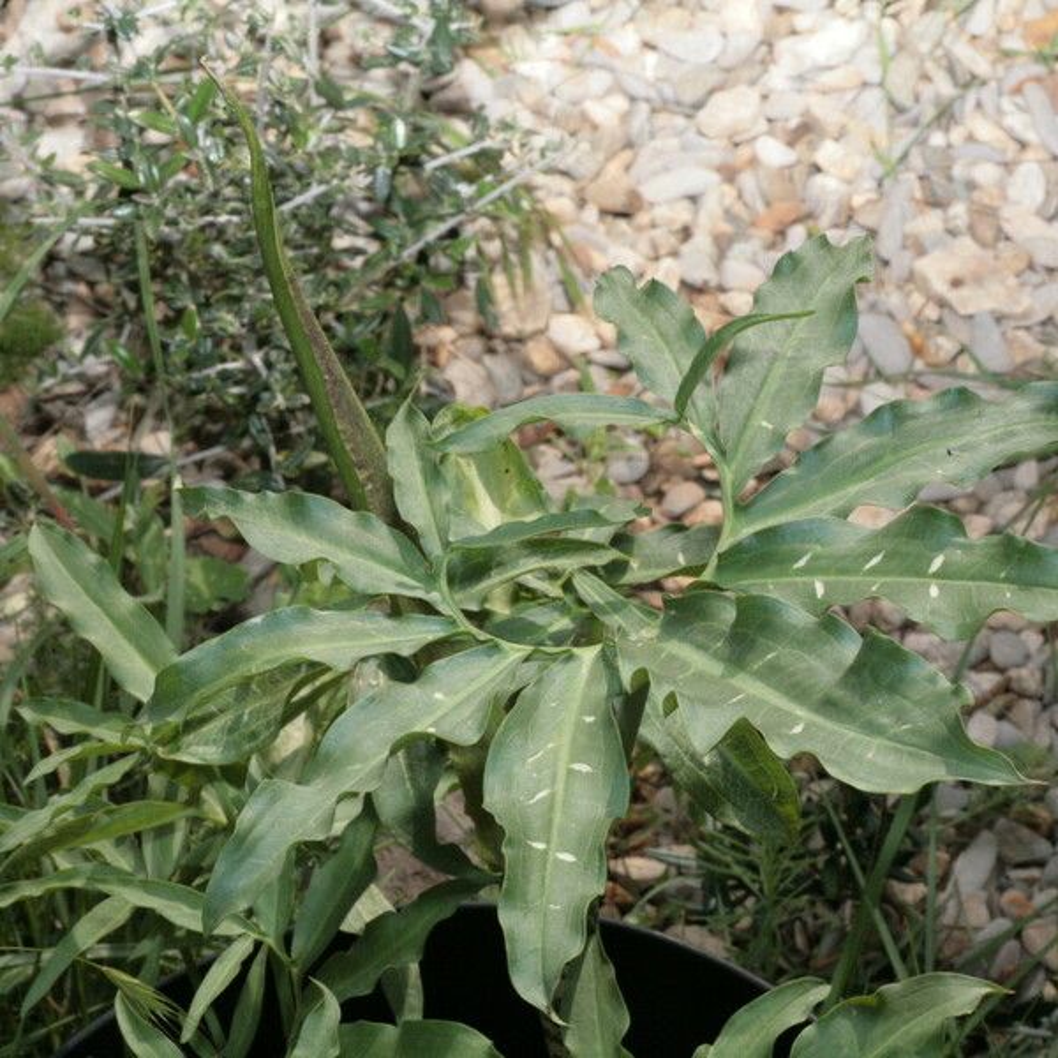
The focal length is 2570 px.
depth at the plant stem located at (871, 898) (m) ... 1.035
